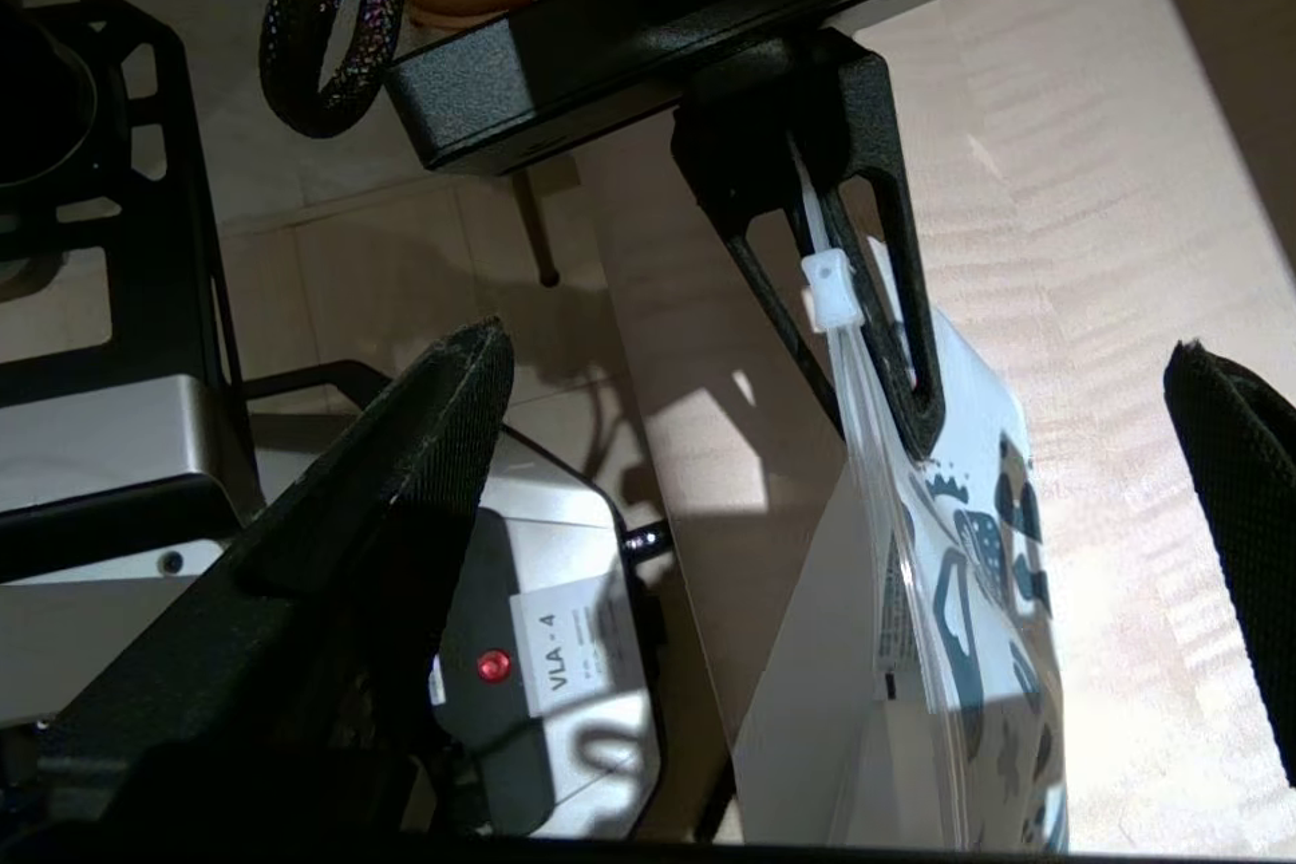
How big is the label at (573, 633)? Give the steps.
Actual size ~ 9.9 cm
Endpoints: (562, 584), (589, 700)
Size in pixels = sqrt((589 - 562)**2 + (700 - 584)**2) = 119 px
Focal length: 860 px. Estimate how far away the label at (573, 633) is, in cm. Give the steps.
Depth = focal length * actual size / size in pixels = 860 * 9.9 / 119 = 71.5 cm
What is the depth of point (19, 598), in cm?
27.9
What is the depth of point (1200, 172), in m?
0.287
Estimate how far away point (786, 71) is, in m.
0.136
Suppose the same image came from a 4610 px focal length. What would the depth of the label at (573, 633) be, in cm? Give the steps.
Depth = focal length * actual size / size in pixels = 4610 * 9.9 / 119 = 383.5 cm
